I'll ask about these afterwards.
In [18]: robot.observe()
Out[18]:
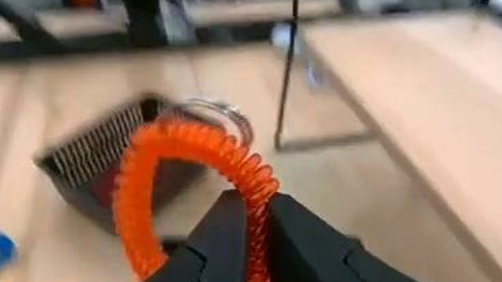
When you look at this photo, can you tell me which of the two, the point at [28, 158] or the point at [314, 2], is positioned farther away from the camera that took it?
the point at [314, 2]
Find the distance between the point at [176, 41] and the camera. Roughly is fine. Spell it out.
sixty-nine centimetres
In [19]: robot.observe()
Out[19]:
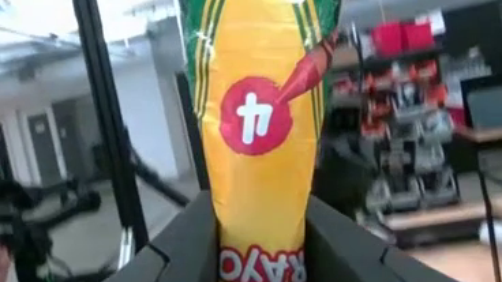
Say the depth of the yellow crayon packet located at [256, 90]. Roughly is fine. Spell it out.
eight centimetres
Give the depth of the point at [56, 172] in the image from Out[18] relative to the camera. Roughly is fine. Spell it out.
forty centimetres
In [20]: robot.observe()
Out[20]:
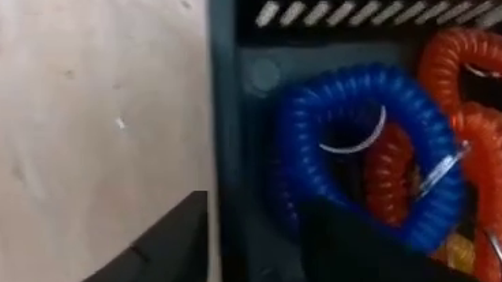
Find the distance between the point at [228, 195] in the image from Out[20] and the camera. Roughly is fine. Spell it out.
seven centimetres
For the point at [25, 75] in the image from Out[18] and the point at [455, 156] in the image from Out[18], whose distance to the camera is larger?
the point at [25, 75] in the image from Out[18]
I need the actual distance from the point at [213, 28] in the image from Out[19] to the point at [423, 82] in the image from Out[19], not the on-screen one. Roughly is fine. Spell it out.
two hundred thirty-one centimetres
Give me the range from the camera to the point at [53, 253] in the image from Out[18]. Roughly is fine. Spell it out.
thirty-seven centimetres
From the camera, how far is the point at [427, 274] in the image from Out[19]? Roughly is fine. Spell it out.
seven centimetres
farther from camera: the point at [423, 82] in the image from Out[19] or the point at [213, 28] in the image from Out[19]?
the point at [423, 82] in the image from Out[19]
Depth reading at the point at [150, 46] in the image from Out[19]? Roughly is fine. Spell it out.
four hundred sixty centimetres
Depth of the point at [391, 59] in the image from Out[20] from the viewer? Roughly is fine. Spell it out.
fourteen centimetres
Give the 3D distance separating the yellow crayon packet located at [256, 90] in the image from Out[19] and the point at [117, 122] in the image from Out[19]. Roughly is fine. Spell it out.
seventy-four centimetres
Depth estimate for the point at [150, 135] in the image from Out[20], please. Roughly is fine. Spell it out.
twelve centimetres
